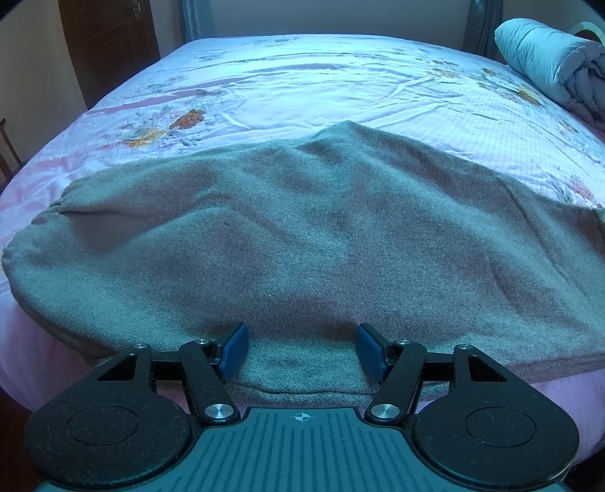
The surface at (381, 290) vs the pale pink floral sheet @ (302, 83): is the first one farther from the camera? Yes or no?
No
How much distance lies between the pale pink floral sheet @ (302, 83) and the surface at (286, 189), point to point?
33.2 centimetres
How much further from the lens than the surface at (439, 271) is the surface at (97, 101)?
134.8 centimetres
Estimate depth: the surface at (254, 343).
14.4 centimetres
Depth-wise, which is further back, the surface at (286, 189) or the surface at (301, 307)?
The surface at (286, 189)
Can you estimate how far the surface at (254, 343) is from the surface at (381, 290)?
7.8 centimetres
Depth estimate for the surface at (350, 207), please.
19.8 centimetres
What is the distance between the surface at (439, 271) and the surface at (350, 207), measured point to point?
7.7 centimetres
